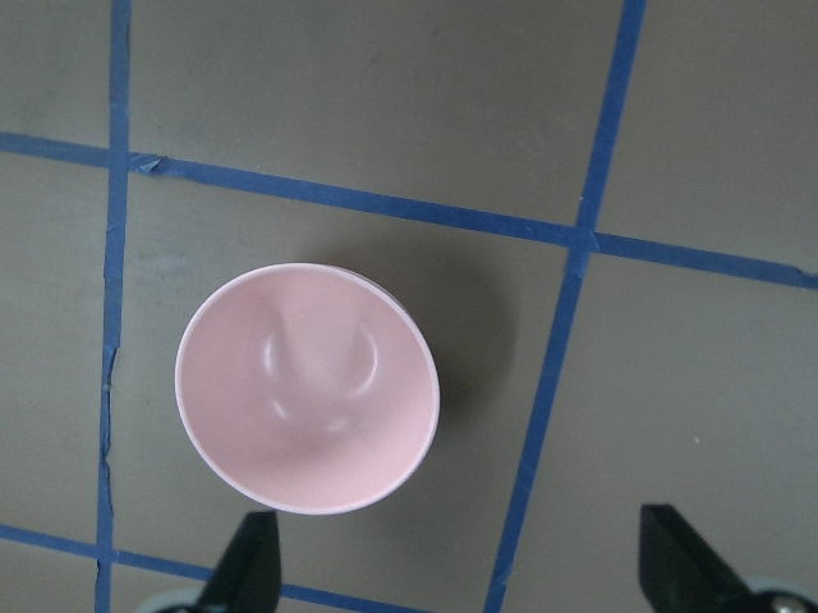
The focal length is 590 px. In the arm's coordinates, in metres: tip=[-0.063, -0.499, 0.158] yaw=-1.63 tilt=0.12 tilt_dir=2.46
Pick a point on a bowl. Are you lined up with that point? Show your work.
Bowl: at (308, 392)
Where the gripper would land: (456, 360)
Error right in the image ~ -0.079 m
Error up in the image ~ -0.017 m
Image right, in the arm's axes = (cos(yaw), sin(yaw)) = (cos(-1.63), sin(-1.63)) = (-0.059, -0.998)
Image up, in the arm's axes = (-sin(yaw), cos(yaw)) = (0.998, -0.059)
Move = error right * image right + error up * image up = -0.079 * (-0.059, -0.998) + (-0.017) * (0.998, -0.059) = (-0.012, 0.080) m
Goal = tip + move = (-0.063, -0.499) + (-0.012, 0.080) = (-0.075, -0.419) m
Distance to move = sqrt((-0.012)**2 + 0.080**2) = 0.081 m
Lined up (within 0.02 m)? 0.081 >= 0.02, so no
